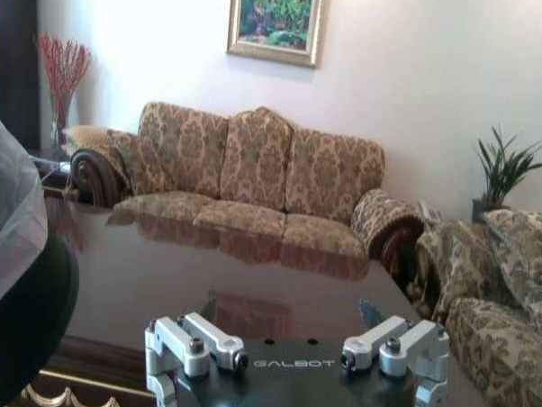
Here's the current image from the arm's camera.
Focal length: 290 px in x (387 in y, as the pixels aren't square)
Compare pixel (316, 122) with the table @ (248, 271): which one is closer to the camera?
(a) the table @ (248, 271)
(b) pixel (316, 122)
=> a
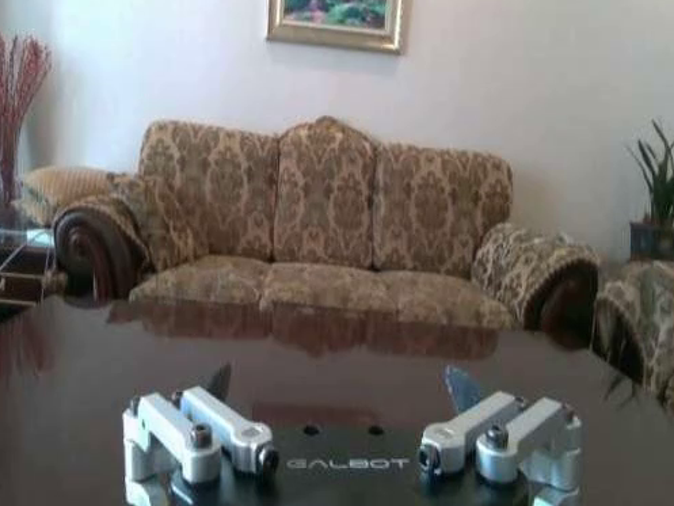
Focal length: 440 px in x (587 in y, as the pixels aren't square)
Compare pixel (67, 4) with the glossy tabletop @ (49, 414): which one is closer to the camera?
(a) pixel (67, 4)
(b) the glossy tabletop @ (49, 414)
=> b
